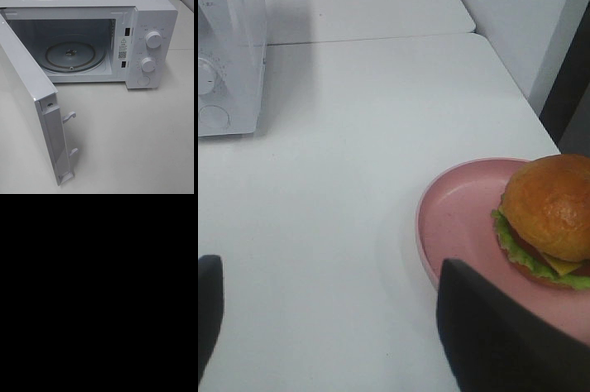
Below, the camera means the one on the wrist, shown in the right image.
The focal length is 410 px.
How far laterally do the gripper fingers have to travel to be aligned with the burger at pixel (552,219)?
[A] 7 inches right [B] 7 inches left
[A] 7 inches right
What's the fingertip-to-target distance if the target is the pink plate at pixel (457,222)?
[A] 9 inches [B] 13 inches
[B] 13 inches
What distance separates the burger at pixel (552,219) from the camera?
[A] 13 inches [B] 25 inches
[A] 13 inches
